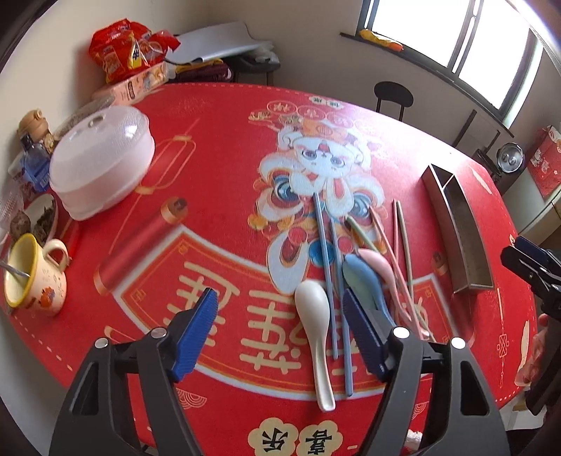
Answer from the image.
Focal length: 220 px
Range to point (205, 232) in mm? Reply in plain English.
The estimated depth of point (205, 232) from the camera is 266 mm.
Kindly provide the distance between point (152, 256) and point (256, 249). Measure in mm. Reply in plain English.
Going straight from point (152, 256) to point (256, 249) covers 134 mm.
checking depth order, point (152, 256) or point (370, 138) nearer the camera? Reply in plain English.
Point (152, 256) and point (370, 138) differ in depth, and the closer of them is point (152, 256).
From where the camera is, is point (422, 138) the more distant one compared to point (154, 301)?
Yes
